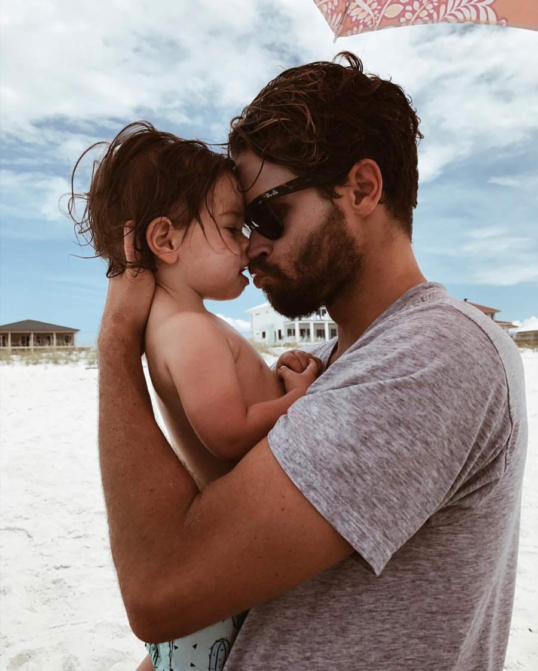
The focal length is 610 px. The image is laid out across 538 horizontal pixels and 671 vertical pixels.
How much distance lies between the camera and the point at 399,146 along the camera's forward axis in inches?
94.7

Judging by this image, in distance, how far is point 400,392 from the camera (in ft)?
4.53

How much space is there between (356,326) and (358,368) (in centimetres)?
83

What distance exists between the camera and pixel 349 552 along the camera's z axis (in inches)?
53.4

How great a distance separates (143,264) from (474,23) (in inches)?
99.5

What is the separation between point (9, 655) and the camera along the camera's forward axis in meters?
4.80

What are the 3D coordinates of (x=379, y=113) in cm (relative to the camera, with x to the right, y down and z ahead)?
(42, -85, 233)

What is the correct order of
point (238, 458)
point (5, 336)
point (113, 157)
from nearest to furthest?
point (238, 458) < point (113, 157) < point (5, 336)

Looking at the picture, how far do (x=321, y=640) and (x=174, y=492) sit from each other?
1.67 ft

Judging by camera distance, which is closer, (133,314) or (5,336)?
(133,314)

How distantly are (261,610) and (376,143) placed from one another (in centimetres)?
170

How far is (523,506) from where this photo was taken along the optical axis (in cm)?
809

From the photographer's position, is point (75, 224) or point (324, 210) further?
point (75, 224)

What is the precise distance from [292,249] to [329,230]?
149 millimetres

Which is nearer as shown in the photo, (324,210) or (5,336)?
(324,210)

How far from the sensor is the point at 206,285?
221 centimetres

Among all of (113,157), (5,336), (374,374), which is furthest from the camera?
(5,336)

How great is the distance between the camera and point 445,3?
3.48 metres

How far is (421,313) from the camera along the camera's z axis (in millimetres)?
1646

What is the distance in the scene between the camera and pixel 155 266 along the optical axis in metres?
2.16

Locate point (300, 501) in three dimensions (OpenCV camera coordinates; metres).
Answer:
(0.07, 0.37, 1.35)

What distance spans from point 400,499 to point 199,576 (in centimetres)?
48

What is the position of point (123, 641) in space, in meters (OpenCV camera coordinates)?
(-1.20, 2.51, 4.98)
